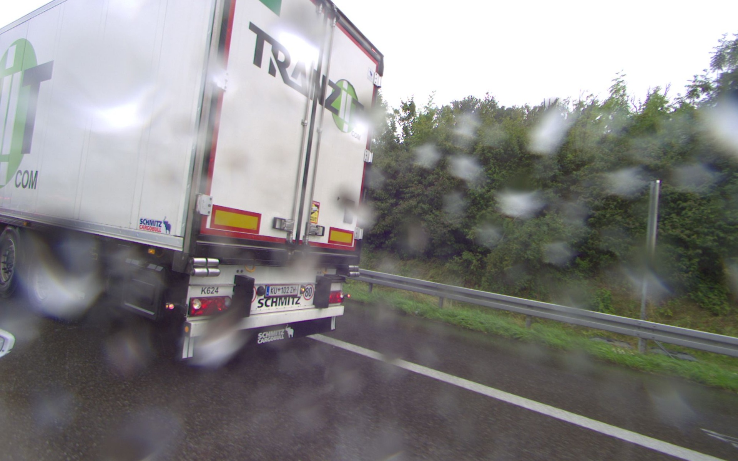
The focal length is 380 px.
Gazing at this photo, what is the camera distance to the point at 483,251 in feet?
43.8

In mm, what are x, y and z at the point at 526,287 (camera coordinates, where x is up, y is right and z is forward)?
(-1322, 4595, 11215)

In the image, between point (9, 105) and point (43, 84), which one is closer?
point (43, 84)

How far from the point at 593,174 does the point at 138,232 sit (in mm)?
11756

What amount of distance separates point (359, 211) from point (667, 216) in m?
9.96

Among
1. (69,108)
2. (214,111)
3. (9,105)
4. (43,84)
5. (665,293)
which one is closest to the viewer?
(214,111)

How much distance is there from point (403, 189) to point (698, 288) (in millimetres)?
8942

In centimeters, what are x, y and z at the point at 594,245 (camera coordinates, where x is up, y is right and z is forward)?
(-12, 659, 1116)

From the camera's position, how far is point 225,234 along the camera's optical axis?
3.39m

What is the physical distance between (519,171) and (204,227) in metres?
11.1

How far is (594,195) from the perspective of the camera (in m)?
11.3

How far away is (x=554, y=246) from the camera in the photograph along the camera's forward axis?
37.3ft

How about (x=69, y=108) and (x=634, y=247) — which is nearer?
(x=69, y=108)

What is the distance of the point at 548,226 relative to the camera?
1174 cm

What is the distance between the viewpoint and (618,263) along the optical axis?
36.1ft

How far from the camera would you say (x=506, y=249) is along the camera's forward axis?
1097 centimetres

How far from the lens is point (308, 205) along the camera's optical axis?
4103mm

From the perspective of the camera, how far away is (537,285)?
1166 centimetres

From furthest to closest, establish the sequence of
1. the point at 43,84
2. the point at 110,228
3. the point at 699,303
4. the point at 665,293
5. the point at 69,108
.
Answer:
1. the point at 665,293
2. the point at 699,303
3. the point at 43,84
4. the point at 69,108
5. the point at 110,228

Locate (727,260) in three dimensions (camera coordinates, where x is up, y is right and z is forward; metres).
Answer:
(-0.48, 9.07, 9.65)

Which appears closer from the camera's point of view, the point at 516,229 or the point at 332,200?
the point at 332,200

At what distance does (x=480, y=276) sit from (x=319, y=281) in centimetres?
922

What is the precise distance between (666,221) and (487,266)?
4.76 metres
